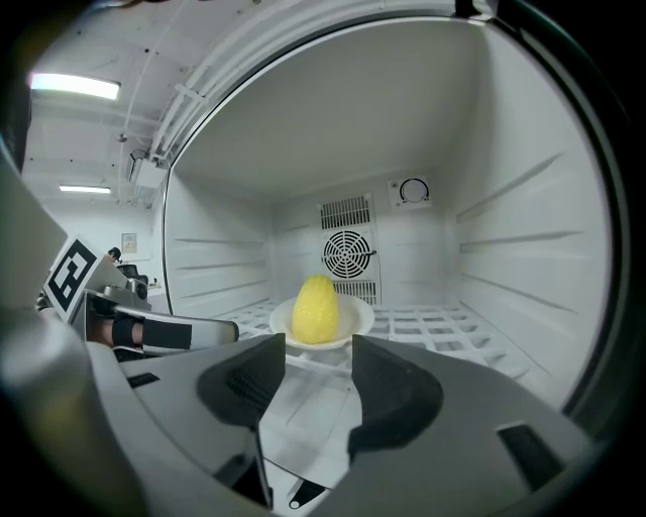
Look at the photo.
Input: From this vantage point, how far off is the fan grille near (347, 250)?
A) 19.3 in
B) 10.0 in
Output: B
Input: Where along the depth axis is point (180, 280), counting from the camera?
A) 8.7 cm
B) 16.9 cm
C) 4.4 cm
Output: B
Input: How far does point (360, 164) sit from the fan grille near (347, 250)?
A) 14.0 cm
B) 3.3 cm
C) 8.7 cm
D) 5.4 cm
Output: A
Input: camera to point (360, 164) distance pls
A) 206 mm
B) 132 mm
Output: A
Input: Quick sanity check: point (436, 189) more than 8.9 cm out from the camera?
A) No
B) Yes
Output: B
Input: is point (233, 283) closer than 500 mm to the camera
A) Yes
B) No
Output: A
